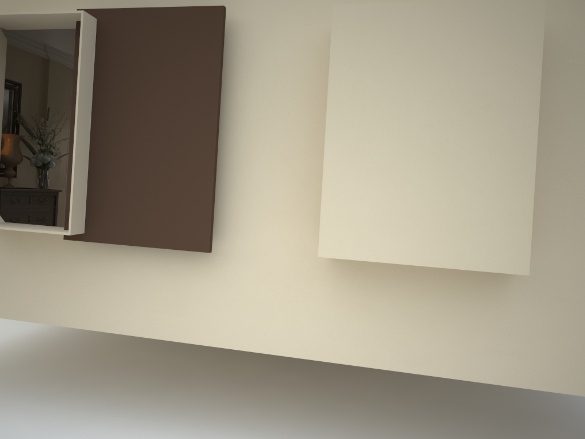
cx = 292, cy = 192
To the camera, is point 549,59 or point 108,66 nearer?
point 549,59

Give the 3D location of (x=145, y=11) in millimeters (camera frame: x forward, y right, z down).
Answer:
(3121, -908, -1114)

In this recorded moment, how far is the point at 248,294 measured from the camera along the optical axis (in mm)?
3087

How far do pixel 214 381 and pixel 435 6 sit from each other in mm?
3501

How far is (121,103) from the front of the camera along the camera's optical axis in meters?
3.15

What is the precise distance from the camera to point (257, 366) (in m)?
4.90

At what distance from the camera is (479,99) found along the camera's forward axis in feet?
8.34

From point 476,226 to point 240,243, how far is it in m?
1.37

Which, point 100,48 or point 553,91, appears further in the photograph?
point 100,48

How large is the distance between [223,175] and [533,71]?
1.81m

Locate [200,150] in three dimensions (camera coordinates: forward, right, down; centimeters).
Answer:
(303, -55, -25)

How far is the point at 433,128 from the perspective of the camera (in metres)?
2.59

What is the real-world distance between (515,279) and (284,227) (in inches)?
52.1

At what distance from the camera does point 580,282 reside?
2684 mm

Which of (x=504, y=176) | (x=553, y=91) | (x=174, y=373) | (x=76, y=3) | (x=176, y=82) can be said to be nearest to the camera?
(x=504, y=176)

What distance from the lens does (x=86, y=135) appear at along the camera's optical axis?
10.4ft

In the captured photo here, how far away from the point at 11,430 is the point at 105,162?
1.93m

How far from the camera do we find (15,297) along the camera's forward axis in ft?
11.3

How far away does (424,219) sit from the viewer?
2.59m

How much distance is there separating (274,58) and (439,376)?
2.08 meters

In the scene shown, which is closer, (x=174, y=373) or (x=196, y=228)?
(x=196, y=228)

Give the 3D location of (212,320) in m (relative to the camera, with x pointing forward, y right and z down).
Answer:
(3.14, -0.50, 0.80)

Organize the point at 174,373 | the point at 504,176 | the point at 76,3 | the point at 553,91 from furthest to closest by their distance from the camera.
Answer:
1. the point at 174,373
2. the point at 76,3
3. the point at 553,91
4. the point at 504,176
